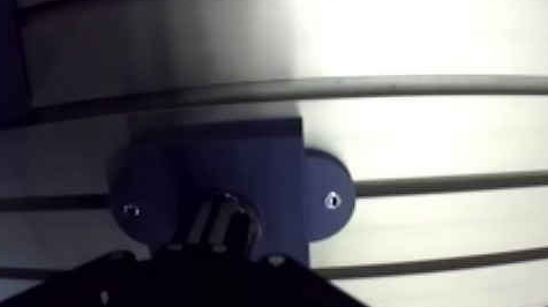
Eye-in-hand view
1. What's the depth to pixel column 29, row 180?
That's 215 mm.
2. What's the depth to pixel column 387, row 271?
That's 230 mm.
3. What's the depth to pixel column 17, row 193?
That's 218 mm.
4. What's the depth to pixel column 442, row 84?
That's 192 mm.
5. What's the depth to pixel column 232, row 0?
That's 177 mm.
6. What's the depth to pixel column 363, row 34?
That's 180 mm.
7. Distance of pixel column 391, row 94 from the lens?
Approximately 192 mm.
8. How far would I have to move to get from pixel column 391, row 94 to pixel column 363, row 34 in a straight line?
Around 31 mm, point to point.
